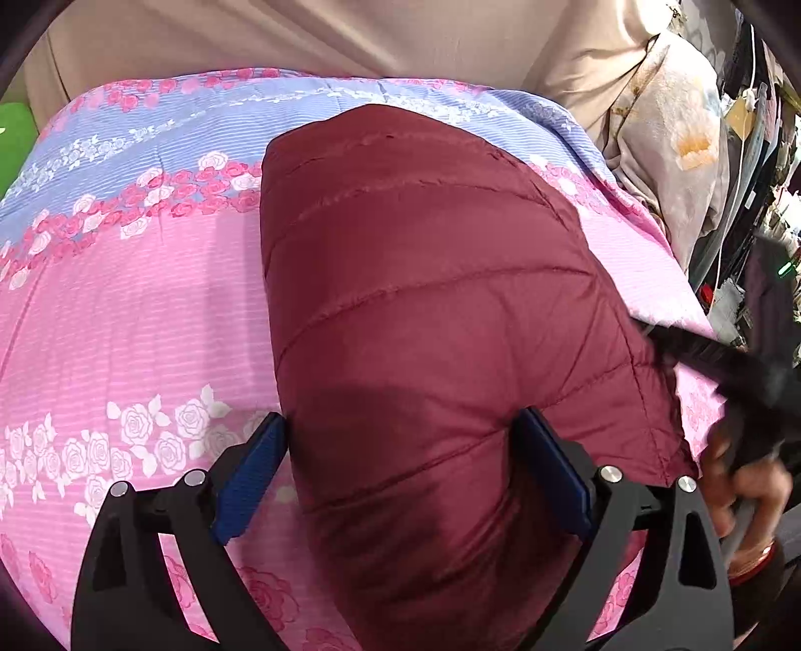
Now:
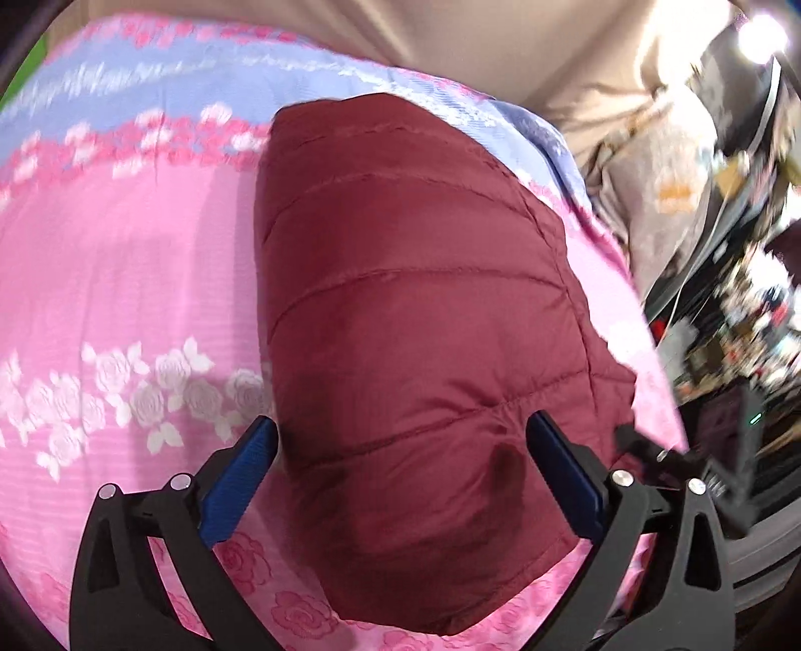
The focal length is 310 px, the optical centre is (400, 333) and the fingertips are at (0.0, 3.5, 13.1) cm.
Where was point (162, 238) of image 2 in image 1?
[173, 292]
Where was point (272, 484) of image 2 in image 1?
[295, 524]
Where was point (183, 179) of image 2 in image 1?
[188, 230]
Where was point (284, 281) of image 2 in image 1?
[284, 316]
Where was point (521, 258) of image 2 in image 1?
[540, 249]
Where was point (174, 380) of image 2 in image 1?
[194, 428]
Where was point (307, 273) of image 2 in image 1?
[307, 304]
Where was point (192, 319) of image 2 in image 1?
[208, 367]
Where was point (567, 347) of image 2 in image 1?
[603, 338]
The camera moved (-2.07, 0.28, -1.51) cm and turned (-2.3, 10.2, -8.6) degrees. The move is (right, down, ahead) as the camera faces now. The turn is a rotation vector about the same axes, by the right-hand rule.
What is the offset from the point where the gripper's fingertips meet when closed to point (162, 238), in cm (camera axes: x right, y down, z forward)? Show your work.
In image 1: (173, 292)
Lens distortion: too large to triangulate
Depth by eye ≈ 15.7 cm
Right of the camera ≈ -16.2 cm
Down from the camera ≈ -6.4 cm
From the fingertips = (right, down, depth) - fingertips = (-16.2, -6.4, 15.7) - (0.0, 3.5, 13.1) = (-16.2, -9.9, 2.6) cm
Would the fingertips close on that exact spot? no
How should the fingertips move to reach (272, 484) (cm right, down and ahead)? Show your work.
In image 1: (295, 524)
Lens distortion: too large to triangulate
Depth by eye ≈ 12.8 cm
Right of the camera ≈ -6.2 cm
Down from the camera ≈ 7.3 cm
From the fingertips = (right, down, depth) - fingertips = (-6.2, 7.3, 12.8) - (0.0, 3.5, 13.1) = (-6.2, 3.8, -0.3) cm
Would the fingertips close on that exact spot? no
